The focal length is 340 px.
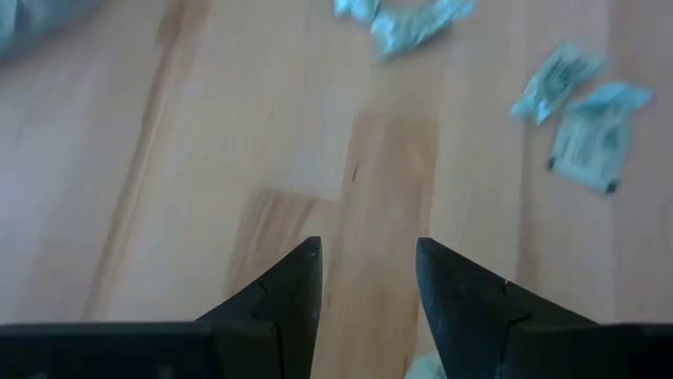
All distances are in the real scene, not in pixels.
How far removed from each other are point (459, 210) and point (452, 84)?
0.217 ft

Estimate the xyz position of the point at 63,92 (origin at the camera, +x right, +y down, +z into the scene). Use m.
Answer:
(-0.136, -0.049, 0.166)

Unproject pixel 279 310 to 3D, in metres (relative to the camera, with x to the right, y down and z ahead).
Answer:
(-0.011, 0.021, 0.062)

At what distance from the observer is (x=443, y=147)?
0.17 m

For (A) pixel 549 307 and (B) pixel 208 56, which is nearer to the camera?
(A) pixel 549 307

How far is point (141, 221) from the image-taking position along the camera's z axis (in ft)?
0.50

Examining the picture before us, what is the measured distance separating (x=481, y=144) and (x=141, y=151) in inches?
6.50

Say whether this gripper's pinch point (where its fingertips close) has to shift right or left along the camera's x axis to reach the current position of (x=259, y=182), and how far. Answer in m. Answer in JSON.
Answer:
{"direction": "left", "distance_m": 0.048}

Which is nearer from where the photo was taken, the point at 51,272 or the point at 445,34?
the point at 51,272

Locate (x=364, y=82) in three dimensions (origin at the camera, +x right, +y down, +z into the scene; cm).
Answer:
(1.3, -5.6, 17.5)

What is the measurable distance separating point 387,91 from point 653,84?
145 millimetres

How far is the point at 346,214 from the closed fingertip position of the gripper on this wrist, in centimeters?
5.0

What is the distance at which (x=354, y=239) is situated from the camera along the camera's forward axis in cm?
15.6

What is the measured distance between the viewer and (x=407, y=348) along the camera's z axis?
0.480 feet

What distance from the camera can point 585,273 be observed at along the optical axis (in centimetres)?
15.7

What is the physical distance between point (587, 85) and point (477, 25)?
0.213ft

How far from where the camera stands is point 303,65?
0.17 m

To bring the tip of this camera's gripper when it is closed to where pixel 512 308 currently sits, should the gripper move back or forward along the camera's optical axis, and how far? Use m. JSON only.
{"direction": "back", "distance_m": 0.047}

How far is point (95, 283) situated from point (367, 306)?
0.390 feet

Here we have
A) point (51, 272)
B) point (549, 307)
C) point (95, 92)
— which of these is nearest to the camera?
point (549, 307)

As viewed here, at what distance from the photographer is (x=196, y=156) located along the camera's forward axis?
0.16 m

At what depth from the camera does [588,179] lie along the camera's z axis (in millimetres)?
166

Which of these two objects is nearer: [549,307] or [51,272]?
[549,307]

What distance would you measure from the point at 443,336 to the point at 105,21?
8.42 inches

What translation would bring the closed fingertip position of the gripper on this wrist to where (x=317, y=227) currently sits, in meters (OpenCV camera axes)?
(-0.020, -0.003, 0.047)

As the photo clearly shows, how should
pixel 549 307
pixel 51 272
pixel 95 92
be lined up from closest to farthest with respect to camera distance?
pixel 549 307
pixel 51 272
pixel 95 92

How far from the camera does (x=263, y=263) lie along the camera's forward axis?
0.498ft
